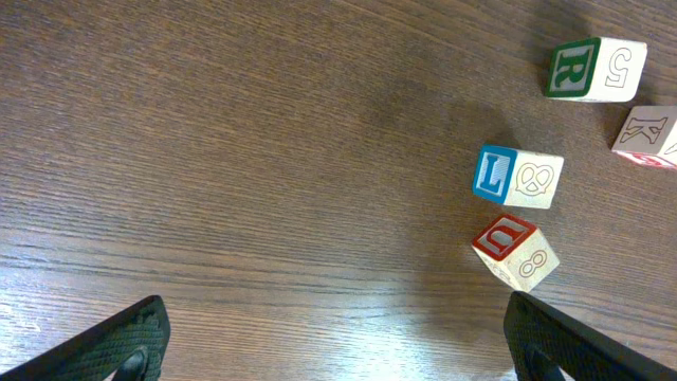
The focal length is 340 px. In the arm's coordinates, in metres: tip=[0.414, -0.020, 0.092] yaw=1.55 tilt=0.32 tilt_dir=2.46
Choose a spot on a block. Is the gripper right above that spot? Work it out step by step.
Block: at (598, 62)
Where the gripper would land: (301, 216)
Gap right in the image ≈ 0.150 m
Gap up in the image ≈ 0.083 m
Image right, in the arm's axes = (cos(yaw), sin(yaw)) = (cos(1.55), sin(1.55)) = (0.021, 1.000)
Image up, in the arm's axes = (-sin(yaw), cos(yaw)) = (-1.000, 0.021)
Move = gap right * image right + gap up * image up = 0.150 * (0.021, 1.000) + 0.083 * (-1.000, 0.021) = (-0.080, 0.152) m
New position = tip + move = (0.414, -0.020) + (-0.080, 0.152) = (0.334, 0.132) m
Distance to move = sqrt((-0.080)^2 + 0.152^2) = 0.172 m
Lined up (within 0.02 m)? 0.172 >= 0.02, so no
